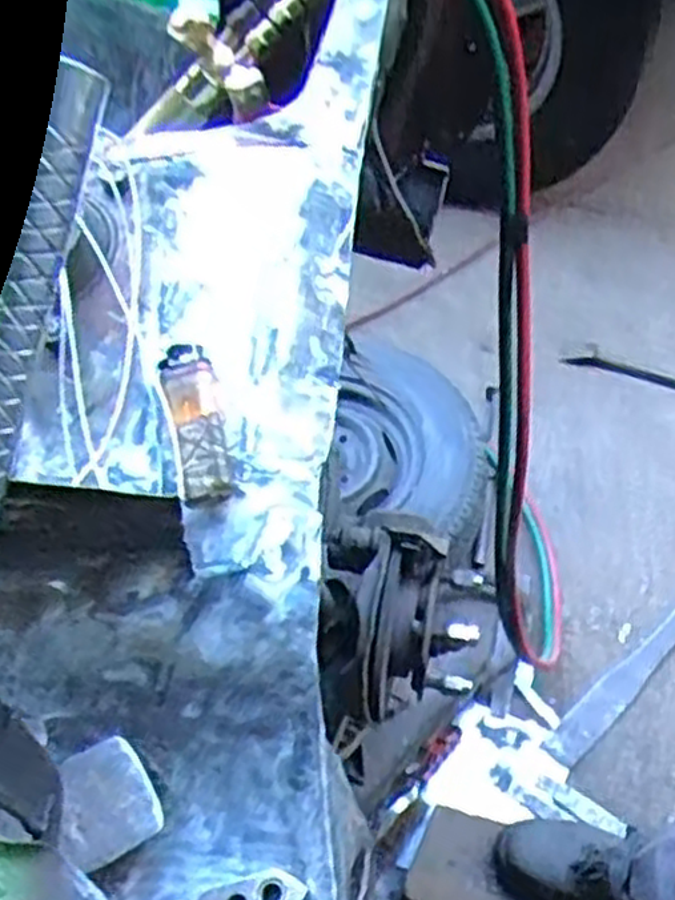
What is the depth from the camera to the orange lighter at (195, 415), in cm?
43.0
